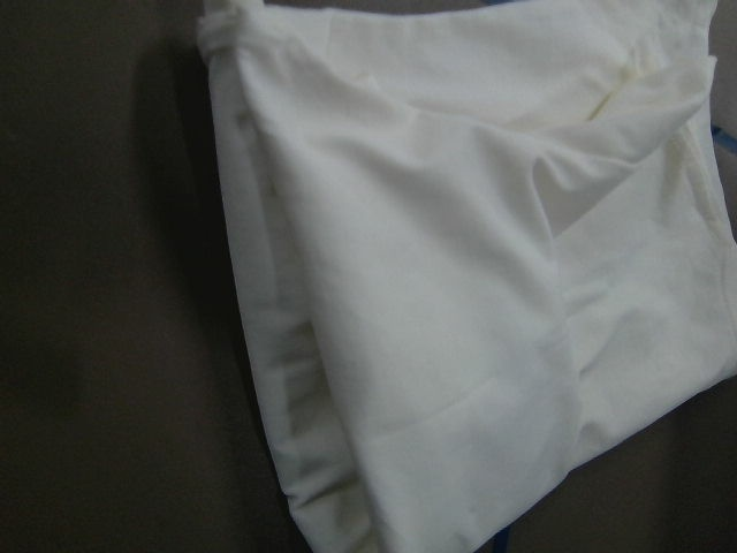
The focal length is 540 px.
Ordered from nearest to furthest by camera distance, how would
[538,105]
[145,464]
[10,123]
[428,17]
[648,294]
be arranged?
[10,123] → [145,464] → [428,17] → [538,105] → [648,294]

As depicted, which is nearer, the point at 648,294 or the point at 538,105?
the point at 538,105

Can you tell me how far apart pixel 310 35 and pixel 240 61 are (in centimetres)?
3.6

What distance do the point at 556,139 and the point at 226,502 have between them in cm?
23.2

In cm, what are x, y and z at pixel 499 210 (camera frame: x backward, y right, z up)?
(-25.0, 6.1, 3.2)

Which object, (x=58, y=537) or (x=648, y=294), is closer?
(x=58, y=537)

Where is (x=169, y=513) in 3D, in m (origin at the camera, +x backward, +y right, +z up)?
(-0.207, -0.077, -0.091)

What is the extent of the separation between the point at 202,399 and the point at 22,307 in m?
0.071

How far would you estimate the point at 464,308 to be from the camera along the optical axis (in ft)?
0.784

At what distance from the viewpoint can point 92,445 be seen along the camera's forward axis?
0.637ft

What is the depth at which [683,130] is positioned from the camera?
0.336 metres

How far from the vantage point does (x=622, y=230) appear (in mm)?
311

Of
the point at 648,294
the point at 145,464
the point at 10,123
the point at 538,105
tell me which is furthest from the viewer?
the point at 648,294

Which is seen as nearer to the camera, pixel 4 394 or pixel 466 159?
pixel 4 394

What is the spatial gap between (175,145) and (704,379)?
0.344 metres

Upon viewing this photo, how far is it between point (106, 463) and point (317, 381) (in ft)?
0.278

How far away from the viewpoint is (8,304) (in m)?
0.181

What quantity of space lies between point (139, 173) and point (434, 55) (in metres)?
0.138

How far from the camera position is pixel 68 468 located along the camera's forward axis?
0.626 feet

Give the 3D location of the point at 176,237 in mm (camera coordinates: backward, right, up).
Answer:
(-205, -73, 16)

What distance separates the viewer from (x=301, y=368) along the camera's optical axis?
226 millimetres

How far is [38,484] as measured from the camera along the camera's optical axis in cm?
18.7

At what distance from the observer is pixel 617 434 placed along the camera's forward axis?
0.310m
